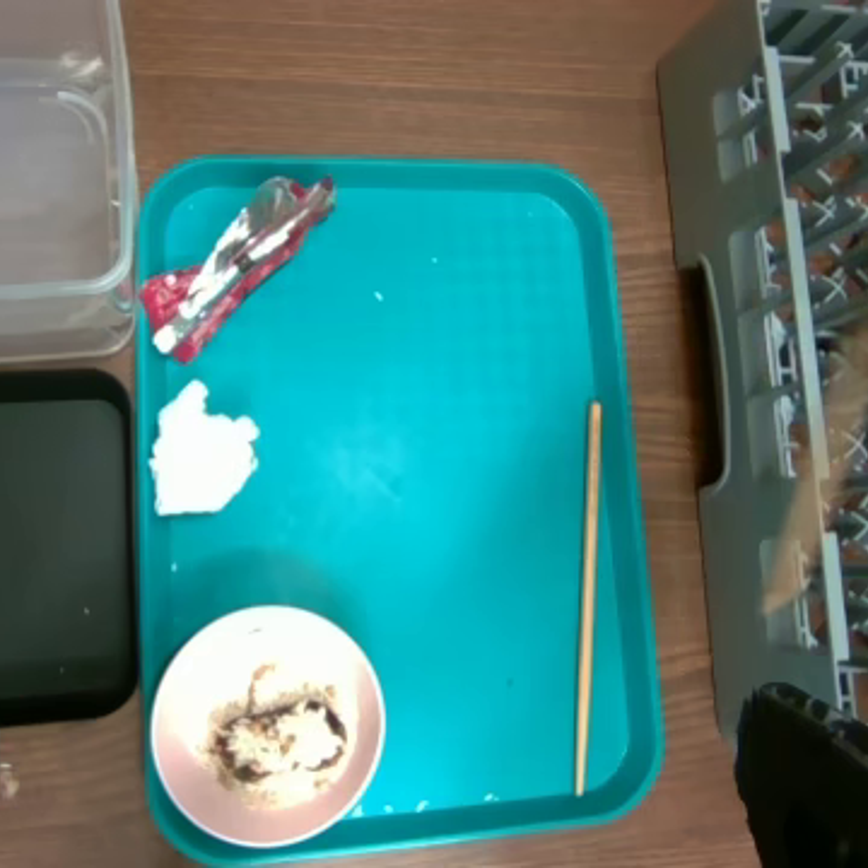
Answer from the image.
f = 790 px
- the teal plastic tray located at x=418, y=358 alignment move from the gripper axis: Right by 3.1 cm / down by 10.2 cm
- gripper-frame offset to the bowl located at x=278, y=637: Left by 5.0 cm / down by 21.8 cm / forward by 26.9 cm
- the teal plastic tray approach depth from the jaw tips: 39.8 cm
